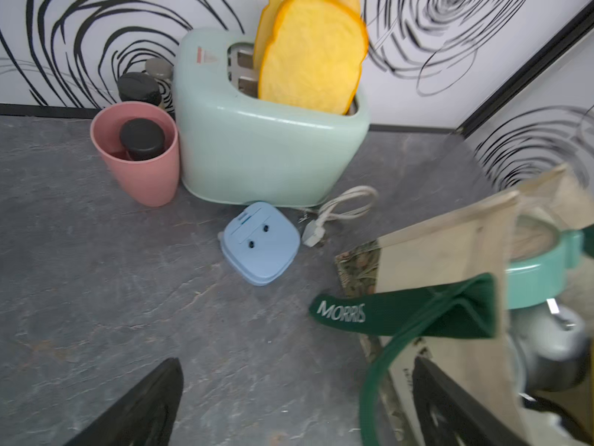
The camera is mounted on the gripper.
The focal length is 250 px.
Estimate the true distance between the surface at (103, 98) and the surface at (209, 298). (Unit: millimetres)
Close to 343 mm.
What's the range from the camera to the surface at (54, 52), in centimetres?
Roughly 33.4 cm.
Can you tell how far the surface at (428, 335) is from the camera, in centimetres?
The surface at (428, 335) sits about 18.5 cm away.
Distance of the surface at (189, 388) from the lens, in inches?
It's about 10.5 in away.
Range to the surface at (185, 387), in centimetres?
It's roughly 26.6 cm from the lens.
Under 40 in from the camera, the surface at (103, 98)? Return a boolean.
True
